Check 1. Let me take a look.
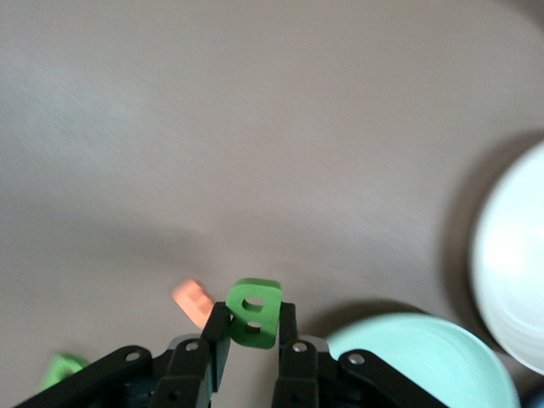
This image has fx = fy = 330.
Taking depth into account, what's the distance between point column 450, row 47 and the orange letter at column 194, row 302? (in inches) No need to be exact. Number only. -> 11
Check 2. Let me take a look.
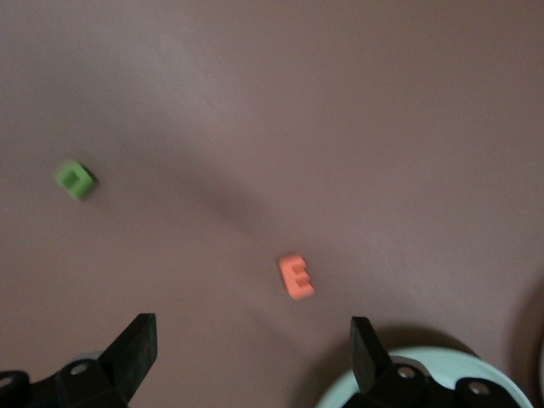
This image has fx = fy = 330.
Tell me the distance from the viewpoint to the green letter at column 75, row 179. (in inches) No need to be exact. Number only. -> 11
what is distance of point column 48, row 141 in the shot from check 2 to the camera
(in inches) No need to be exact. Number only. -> 11
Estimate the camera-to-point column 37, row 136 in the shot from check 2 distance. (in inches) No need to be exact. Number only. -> 11
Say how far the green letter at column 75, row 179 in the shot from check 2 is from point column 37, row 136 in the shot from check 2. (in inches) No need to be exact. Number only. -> 2
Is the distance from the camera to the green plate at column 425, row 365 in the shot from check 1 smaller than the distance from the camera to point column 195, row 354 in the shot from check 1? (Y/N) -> N.
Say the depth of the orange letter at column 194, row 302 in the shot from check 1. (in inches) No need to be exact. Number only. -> 9
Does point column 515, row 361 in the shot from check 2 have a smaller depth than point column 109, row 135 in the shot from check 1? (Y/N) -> N.
